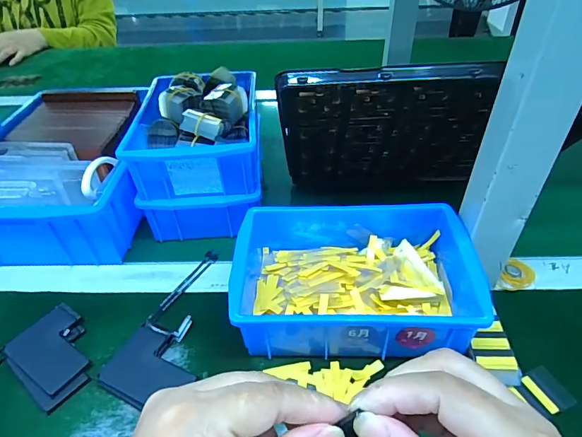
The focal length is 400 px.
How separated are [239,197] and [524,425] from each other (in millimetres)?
318

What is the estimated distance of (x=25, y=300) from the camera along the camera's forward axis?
39.7 cm

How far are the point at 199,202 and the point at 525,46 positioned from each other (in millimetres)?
313

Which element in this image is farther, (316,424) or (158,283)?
(158,283)

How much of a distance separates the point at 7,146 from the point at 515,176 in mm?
538

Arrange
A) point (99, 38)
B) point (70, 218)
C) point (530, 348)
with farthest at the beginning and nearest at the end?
point (99, 38), point (70, 218), point (530, 348)

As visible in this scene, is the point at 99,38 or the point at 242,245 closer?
the point at 242,245

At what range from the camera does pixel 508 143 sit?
11.18 inches

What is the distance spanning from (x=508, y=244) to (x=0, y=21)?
1.396 m

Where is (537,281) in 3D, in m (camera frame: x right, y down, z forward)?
(0.241, 0.062, 0.389)

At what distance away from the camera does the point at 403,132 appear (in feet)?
1.292

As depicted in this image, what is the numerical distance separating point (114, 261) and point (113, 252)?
1.0 cm

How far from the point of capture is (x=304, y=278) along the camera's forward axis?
1.211ft

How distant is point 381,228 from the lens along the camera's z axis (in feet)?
1.311

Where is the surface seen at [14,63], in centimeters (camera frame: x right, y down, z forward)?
(-65.8, -36.9, 94.5)

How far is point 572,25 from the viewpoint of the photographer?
0.232 metres

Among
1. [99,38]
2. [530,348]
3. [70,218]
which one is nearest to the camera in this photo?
[530,348]

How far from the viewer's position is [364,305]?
1.131ft

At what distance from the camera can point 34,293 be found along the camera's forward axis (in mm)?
403

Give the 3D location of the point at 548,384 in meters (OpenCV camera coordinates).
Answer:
(0.202, 0.130, 0.312)

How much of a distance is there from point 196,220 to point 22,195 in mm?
176

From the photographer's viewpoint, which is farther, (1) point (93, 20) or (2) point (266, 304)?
(1) point (93, 20)

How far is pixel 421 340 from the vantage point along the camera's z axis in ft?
1.017
